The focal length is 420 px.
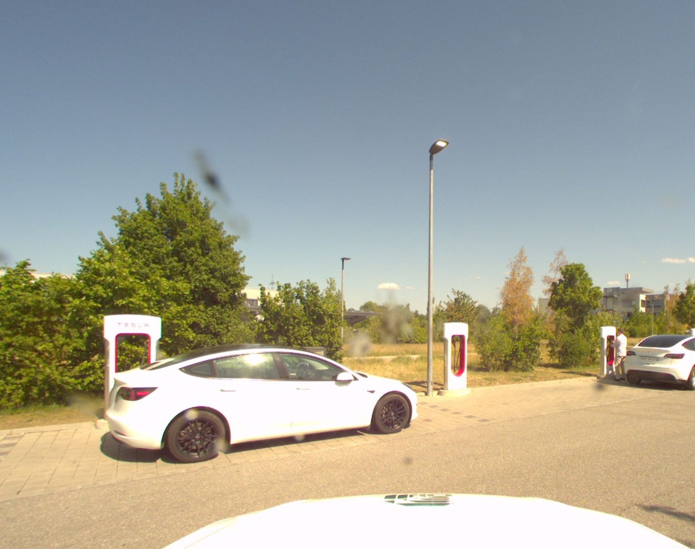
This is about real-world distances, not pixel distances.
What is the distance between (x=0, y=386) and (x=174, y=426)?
5.34 m

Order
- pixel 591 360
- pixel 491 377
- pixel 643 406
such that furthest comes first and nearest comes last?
pixel 591 360 → pixel 491 377 → pixel 643 406

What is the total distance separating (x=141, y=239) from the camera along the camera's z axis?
13.2m

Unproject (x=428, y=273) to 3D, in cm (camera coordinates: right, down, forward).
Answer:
(205, -2, 1034)

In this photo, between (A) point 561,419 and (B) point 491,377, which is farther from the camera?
(B) point 491,377

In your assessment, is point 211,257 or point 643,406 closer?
point 643,406

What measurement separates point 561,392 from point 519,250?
30.6 meters

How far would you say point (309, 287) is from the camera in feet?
38.8

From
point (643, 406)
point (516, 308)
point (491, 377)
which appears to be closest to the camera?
point (643, 406)

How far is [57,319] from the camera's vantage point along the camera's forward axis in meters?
9.37

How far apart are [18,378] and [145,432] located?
552 centimetres

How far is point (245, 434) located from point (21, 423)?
4362 millimetres

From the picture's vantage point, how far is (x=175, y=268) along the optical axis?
12.1 metres

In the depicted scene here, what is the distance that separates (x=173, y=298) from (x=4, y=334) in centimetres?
286

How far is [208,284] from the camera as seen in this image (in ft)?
40.7

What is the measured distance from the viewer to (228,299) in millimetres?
12995

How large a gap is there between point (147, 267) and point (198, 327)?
198cm

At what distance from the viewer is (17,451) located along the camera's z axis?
6075 mm

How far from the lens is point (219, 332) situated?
1281 centimetres

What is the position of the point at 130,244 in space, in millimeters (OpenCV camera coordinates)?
(-5963, -733, 13215)

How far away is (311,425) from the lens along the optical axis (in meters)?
6.12

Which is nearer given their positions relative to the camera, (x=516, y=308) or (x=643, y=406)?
(x=643, y=406)

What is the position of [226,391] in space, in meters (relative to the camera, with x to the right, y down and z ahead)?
(-1.54, 1.53, 5.66)
